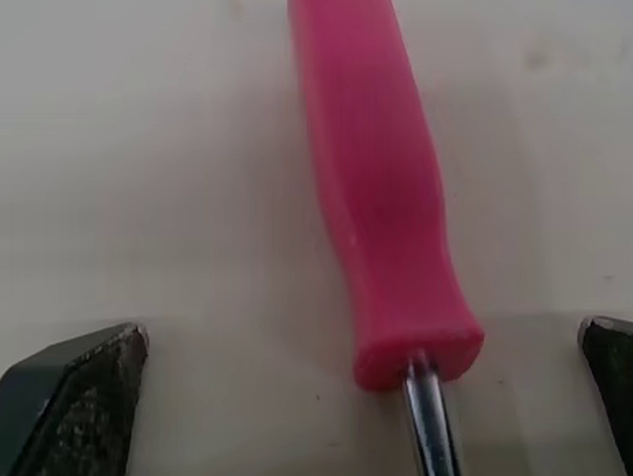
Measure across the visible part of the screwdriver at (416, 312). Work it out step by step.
Actual size ≈ 1.6 cm
Edge pixels: (355, 325), (464, 302)
Size in pixels = sqrt((464 - 355)^2 + (325 - 302)^2) = 111 px
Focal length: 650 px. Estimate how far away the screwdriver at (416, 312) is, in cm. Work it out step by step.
Depth = focal length * actual size / size in pixels = 650 * 1.6 / 111 = 9.4 cm
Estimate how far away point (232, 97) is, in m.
0.126
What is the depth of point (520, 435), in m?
0.100
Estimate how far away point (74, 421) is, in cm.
7.3
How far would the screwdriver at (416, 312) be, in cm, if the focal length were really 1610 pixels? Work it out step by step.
Depth = focal length * actual size / size in pixels = 1610 * 1.6 / 111 = 23.2 cm
